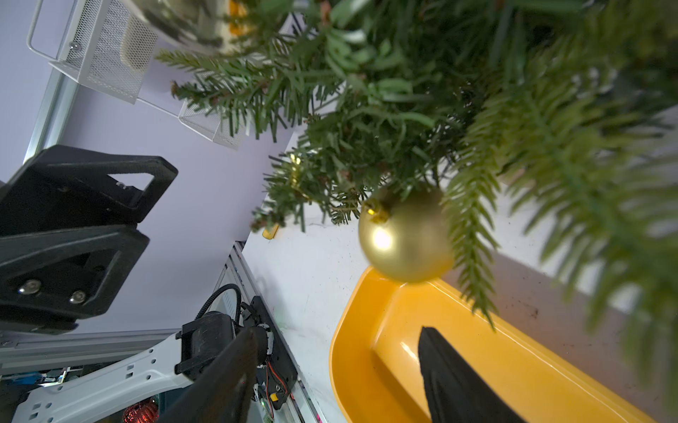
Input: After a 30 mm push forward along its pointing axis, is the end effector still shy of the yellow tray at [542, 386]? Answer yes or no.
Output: Yes
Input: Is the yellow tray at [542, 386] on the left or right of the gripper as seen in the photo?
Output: Relative to my fingers, the yellow tray at [542, 386] is on my right.
